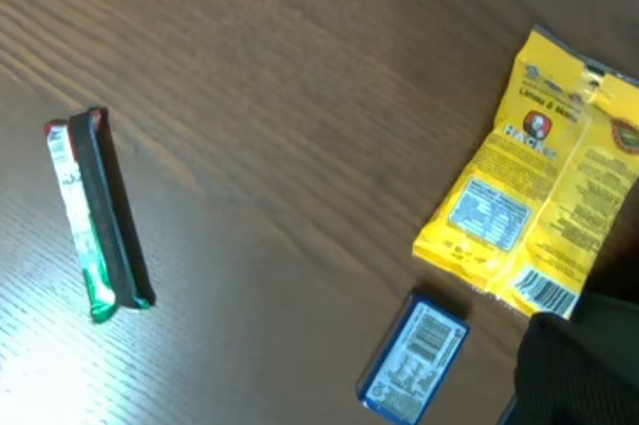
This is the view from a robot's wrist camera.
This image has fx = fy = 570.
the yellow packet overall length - 0.16 m
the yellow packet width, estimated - 0.09 m
